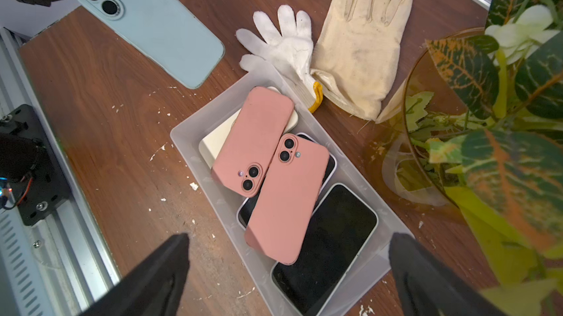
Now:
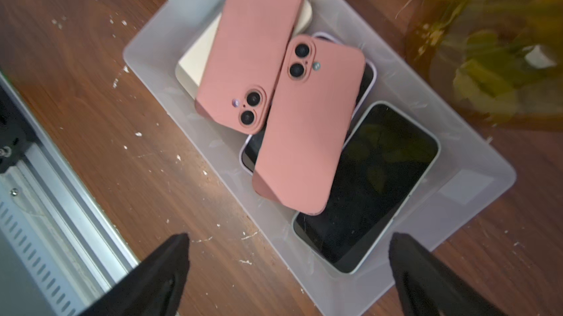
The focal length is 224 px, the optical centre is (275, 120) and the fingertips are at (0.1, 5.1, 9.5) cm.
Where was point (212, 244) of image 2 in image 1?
[211, 301]
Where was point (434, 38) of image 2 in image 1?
[380, 151]
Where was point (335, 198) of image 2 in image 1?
[305, 253]
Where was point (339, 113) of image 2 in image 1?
[310, 187]
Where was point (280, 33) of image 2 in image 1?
[275, 130]
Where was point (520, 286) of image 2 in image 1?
out of view
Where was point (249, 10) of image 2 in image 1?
[257, 113]
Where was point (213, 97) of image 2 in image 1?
[224, 167]
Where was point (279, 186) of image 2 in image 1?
[264, 238]
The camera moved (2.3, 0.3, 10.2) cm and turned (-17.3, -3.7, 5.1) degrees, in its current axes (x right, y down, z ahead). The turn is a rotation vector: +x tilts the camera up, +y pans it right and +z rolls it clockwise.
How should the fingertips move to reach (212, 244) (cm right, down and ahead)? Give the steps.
Same point in image 1: (211, 301)
Lens distortion: small
Corrected for the turn = (211, 301) rotated by (17.3, 3.7, -5.1) degrees = (246, 211)
Shift in x = 246 − 212 = 34 px
Pixels from centre = 246 − 275 = -29 px
Depth = (focal length × move right − pixels from centre × move ahead) ÷ shift = (224 × 2.3 − (-29) × 10.2) ÷ 34 = (515.2 − (-295.8)) ÷ 34 = 811 ÷ 34 = 23.9 cm
Right of the camera ≈ -6.8 cm
Down from the camera ≈ 12.3 cm
Offset = (right, down, depth) − fingertips = (-6.8, 12.3, 23.9) − (0.1, 5.1, 9.5) = (-6.9, 7.2, 14.4) cm
If I closed now, would that point be between the fingertips? no
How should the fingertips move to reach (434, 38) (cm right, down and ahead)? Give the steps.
Same point in image 1: (380, 151)
Lens distortion: small
Corrected for the turn = (380, 151) rotated by (17.3, 3.7, -5.1) degrees = (399, 72)
Shift in x = 399 − 434 = -35 px
Pixels from centre = 399 − 275 = 124 px
Depth = (focal length × move right − pixels from centre × move ahead) ÷ shift = (224 × 2.3 − 124 × 10.2) ÷ (-35) = (515.2 − 1264.8) ÷ (-35) = -749.6 ÷ (-35) = 21.4 cm
Right of the camera ≈ 15.2 cm
Down from the camera ≈ -7.3 cm
Offset = (right, down, depth) − fingertips = (15.2, -7.3, 21.4) − (0.1, 5.1, 9.5) = (15.1, -12.4, 11.9) cm
If I closed now, would that point be between the fingertips? no
